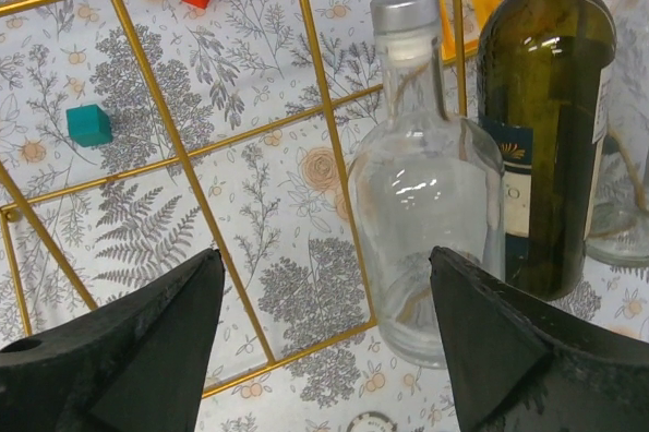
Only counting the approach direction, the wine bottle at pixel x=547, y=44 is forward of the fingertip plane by 0.14 m.
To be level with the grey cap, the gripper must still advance 0.12 m.
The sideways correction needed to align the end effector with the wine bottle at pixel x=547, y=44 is 0.12 m right.
